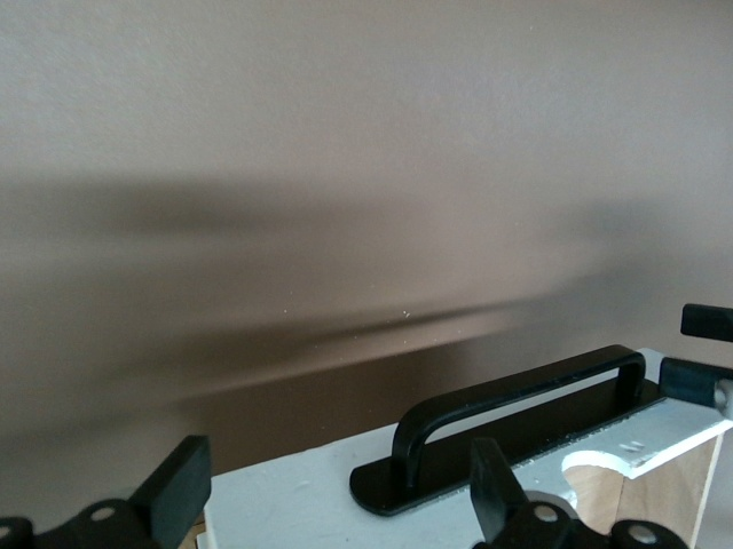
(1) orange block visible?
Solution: no
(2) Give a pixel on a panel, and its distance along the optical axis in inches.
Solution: [286, 503], 7.7 inches
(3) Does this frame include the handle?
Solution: yes
